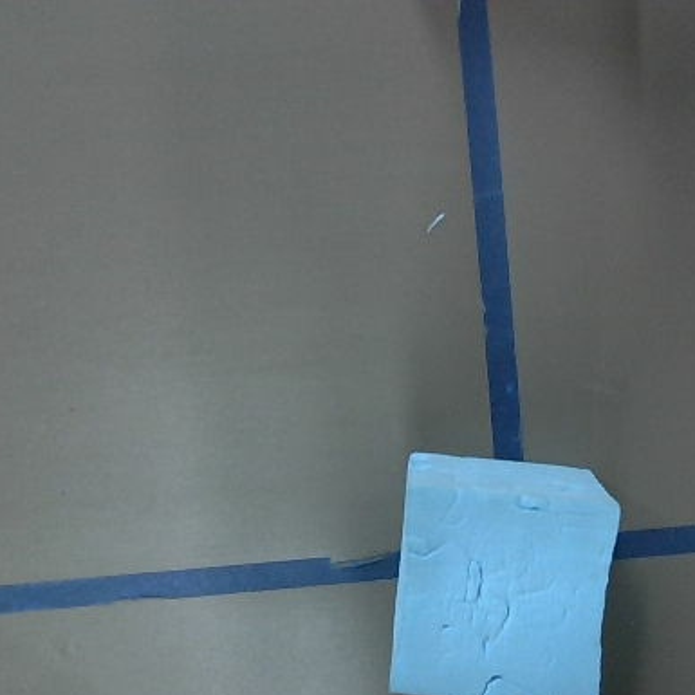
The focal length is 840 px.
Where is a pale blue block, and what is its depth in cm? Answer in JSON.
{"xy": [508, 540], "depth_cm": 23.4}
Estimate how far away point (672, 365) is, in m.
0.284
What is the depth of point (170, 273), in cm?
27.9
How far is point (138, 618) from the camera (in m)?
0.298
